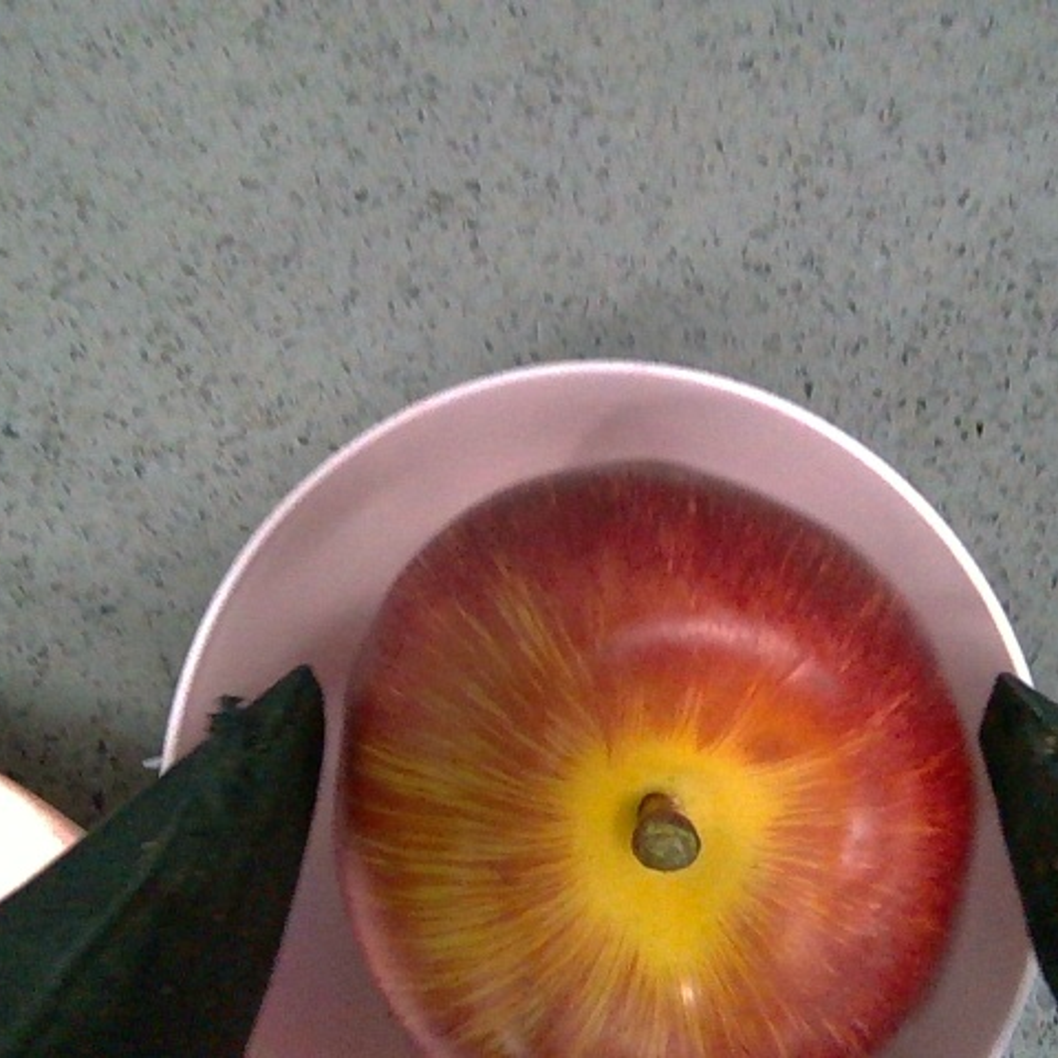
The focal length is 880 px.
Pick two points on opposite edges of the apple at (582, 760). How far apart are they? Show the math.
True size: about 6.5 cm
Edge pixels: (340, 760), (968, 760)
Apparent size = 968 - 340 = 628 px
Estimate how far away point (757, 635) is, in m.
0.087
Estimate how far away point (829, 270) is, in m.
0.190
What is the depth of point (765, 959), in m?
0.083
